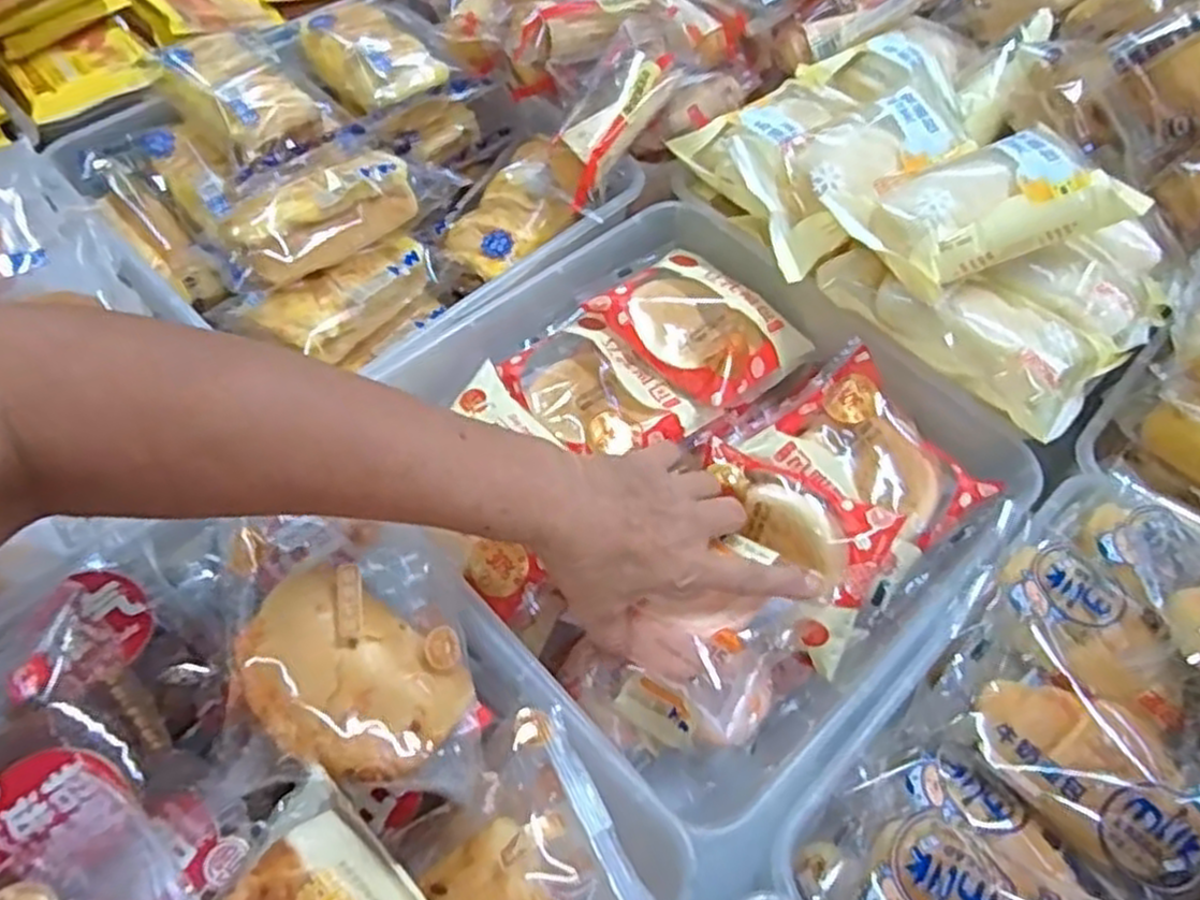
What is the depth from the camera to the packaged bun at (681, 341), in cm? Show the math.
Opposite edges: (635, 273), (757, 398)
Real size parallel to the image plane ≈ 10.2 cm
Size in the image = √((757 - 635)² + (398 - 273)²) = 175 px
Focal length ≈ 820 px
Depth = focal length · real size / size in the image = 820 · 10.2 / 175 = 47.8 cm
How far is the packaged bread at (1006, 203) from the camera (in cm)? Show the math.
Opposite edges: (859, 241), (1152, 201)
Real size parallel to the image plane ≈ 15.3 cm
Size in the image = √((1152 - 859)² + (241 - 201)²) = 296 px
Depth = focal length · real size / size in the image = 820 · 15.3 / 296 = 42.4 cm
